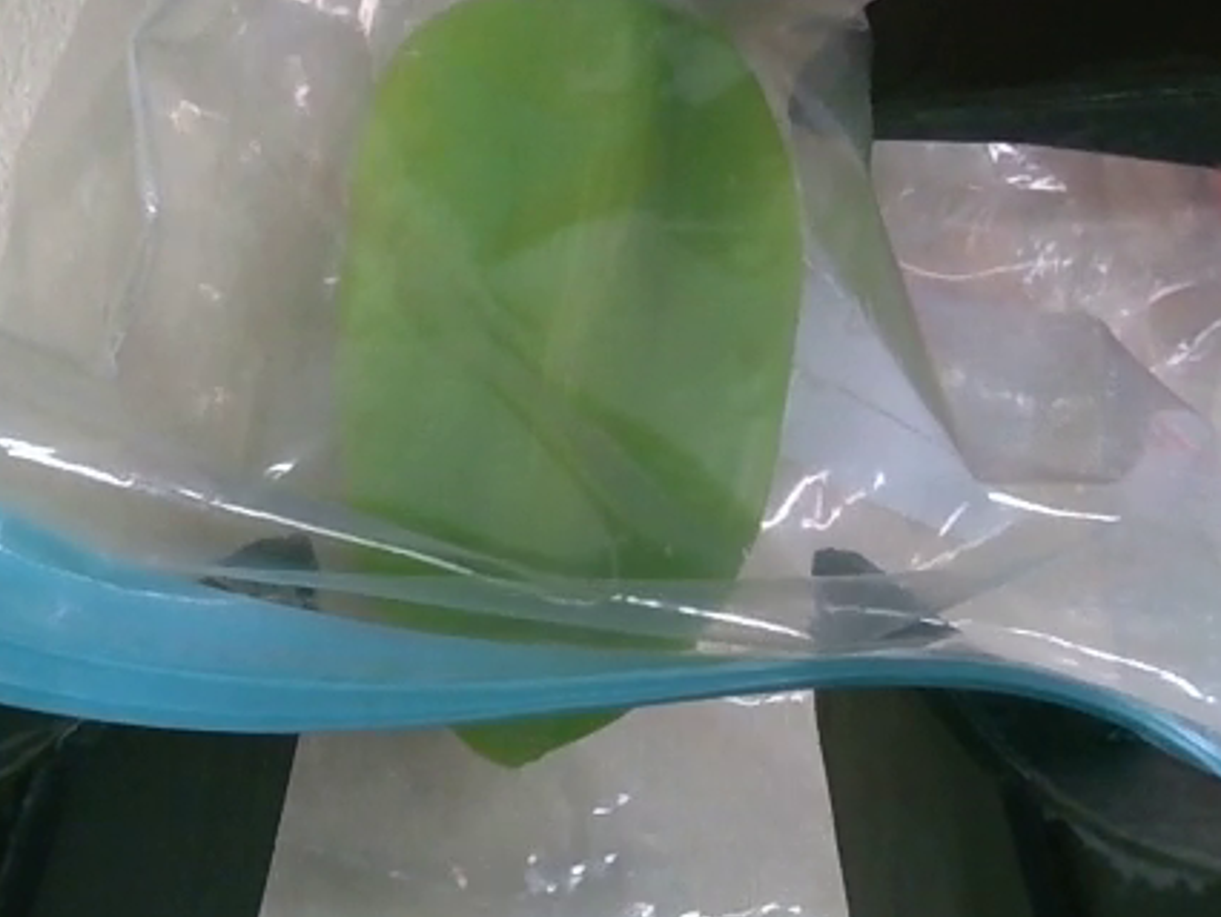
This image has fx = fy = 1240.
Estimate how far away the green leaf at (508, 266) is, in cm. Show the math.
Actual span ≈ 5.5 cm
Edges: (347, 249), (797, 299)
Span in the image = sqrt((797 - 347)^2 + (299 - 249)^2) = 453 px
Distance = focal length * actual span / span in the image = 1240 * 5.5 / 453 = 15.1 cm
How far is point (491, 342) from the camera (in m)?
0.14
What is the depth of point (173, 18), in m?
0.16
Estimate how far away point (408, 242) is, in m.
0.14
